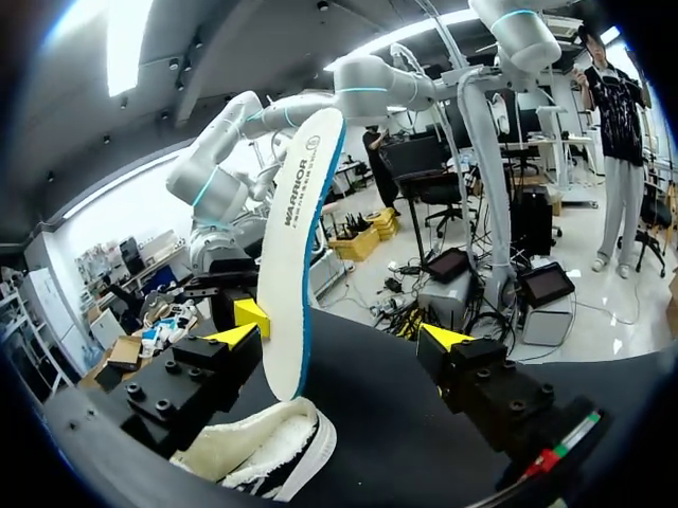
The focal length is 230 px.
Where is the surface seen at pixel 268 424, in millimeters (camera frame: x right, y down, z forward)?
(-81, 197, 182)

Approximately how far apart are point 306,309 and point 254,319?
0.070 m

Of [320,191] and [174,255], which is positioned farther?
[174,255]

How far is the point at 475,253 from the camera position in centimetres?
114.7

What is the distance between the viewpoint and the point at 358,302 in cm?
168.6

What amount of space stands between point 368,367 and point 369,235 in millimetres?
2173

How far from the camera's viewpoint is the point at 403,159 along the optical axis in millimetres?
1369

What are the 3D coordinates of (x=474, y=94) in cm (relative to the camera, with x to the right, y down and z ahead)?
(46.9, -54.3, 54.5)

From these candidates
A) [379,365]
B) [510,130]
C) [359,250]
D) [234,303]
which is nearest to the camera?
[234,303]

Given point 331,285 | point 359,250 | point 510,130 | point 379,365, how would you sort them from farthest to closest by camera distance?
point 359,250 → point 331,285 → point 510,130 → point 379,365

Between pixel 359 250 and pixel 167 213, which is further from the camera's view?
pixel 167 213

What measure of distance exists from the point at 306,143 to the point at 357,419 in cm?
27.9

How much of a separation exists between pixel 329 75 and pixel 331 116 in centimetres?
529.3

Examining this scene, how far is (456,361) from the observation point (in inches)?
2.49

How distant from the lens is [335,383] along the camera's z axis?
0.254m

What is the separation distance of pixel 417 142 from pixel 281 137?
863 mm

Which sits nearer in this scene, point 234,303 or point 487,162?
point 234,303

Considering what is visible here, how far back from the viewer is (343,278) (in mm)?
2071

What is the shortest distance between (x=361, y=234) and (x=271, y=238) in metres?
2.162

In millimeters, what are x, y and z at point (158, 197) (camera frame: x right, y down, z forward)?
(-3529, -986, 3174)

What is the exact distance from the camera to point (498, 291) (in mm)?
863

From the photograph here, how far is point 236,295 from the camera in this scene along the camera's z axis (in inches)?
8.01

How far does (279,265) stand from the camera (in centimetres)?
16.3
